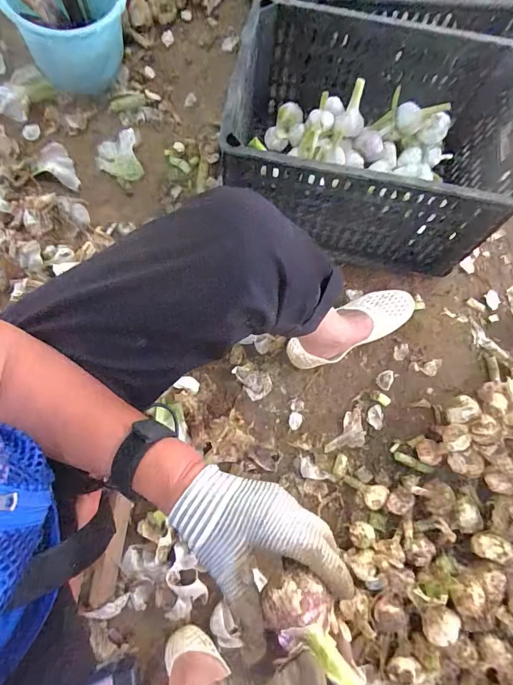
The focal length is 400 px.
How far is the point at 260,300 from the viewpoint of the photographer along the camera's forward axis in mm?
336

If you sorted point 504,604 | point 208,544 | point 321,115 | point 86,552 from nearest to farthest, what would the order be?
point 208,544 < point 86,552 < point 504,604 < point 321,115

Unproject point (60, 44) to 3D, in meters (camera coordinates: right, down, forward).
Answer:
(-0.343, -0.516, 0.704)

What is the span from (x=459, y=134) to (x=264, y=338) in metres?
0.532

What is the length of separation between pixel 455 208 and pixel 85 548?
639 millimetres

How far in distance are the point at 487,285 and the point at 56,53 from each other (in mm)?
904

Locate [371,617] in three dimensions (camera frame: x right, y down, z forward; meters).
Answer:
(0.174, 0.417, 0.592)

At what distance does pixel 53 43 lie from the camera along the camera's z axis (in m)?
0.706

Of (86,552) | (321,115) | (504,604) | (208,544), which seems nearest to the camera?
(208,544)

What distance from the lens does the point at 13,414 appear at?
0.307m

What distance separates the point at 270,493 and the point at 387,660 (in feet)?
1.673

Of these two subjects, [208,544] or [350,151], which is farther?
[350,151]

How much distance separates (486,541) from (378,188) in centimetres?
55.5

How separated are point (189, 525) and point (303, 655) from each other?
0.115m

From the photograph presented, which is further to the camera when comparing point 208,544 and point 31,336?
point 31,336

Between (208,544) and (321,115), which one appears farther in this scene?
(321,115)

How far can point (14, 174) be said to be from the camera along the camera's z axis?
0.752 m

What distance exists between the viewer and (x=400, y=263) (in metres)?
0.762

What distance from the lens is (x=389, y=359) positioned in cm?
74.6

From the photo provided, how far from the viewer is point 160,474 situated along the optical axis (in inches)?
12.29

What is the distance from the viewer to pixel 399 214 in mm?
640

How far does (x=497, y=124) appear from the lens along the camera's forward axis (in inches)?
27.37

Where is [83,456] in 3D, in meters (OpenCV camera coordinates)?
(-0.142, 0.094, 0.317)
